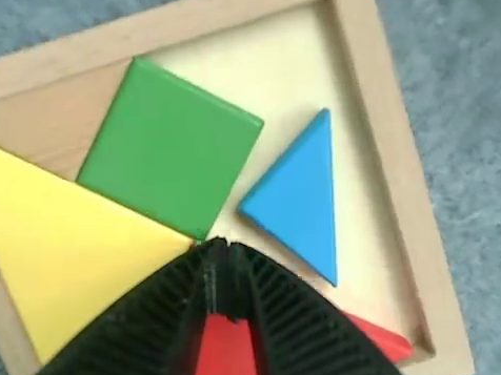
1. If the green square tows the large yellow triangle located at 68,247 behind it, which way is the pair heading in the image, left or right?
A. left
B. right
B.
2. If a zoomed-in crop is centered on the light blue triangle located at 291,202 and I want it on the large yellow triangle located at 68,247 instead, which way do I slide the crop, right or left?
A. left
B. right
A.
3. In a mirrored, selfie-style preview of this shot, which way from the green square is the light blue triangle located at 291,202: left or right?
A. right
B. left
B.
